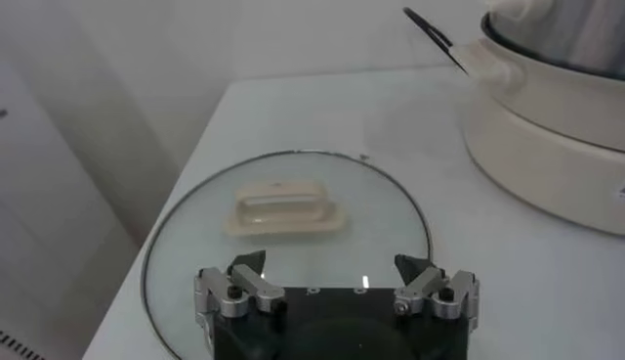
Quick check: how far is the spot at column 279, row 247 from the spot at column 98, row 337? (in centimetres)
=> 17.3 cm
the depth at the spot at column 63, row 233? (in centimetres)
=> 56.7 cm
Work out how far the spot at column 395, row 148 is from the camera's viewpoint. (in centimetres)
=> 44.3 cm
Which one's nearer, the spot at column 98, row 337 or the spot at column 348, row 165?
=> the spot at column 98, row 337
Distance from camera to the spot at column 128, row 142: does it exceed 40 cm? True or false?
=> true
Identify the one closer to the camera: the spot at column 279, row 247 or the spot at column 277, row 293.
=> the spot at column 277, row 293
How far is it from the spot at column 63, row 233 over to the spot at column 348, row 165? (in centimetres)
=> 52.6 cm
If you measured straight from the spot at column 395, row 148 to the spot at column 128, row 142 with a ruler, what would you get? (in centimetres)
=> 61.3 cm
